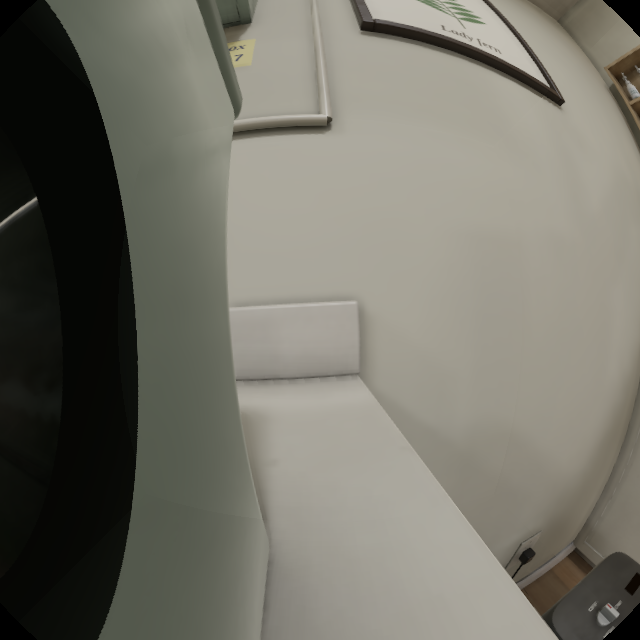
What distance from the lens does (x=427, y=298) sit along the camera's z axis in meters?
0.21

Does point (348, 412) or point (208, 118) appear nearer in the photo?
point (208, 118)

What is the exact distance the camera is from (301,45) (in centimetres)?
18.6

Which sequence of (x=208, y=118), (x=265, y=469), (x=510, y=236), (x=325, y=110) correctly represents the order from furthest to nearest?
(x=510, y=236) → (x=325, y=110) → (x=265, y=469) → (x=208, y=118)

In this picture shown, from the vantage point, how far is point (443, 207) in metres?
0.21

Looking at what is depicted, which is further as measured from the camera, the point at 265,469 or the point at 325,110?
the point at 325,110

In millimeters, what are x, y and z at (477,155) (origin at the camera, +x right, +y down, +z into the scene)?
(177, -184, 209)

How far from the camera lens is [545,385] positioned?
234 millimetres

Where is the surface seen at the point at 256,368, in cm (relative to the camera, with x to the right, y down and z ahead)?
(-5.0, 3.8, 19.7)

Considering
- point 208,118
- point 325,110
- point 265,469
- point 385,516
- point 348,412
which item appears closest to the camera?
point 208,118

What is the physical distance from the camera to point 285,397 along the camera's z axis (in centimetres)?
16.1

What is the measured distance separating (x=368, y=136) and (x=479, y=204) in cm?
13.2

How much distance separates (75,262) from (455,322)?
0.25 m

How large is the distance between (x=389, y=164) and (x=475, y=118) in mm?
162

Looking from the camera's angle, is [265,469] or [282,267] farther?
[282,267]

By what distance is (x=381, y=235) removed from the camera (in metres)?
0.21

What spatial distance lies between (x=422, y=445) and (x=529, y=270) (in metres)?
0.23

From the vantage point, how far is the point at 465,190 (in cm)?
21.1

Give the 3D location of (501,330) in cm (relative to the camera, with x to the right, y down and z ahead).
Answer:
(19.0, 1.1, 22.3)

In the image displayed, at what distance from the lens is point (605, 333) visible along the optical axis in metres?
0.24

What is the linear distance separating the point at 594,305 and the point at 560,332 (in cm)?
12.1

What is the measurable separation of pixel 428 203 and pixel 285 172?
0.13m

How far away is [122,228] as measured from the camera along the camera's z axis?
0.02m
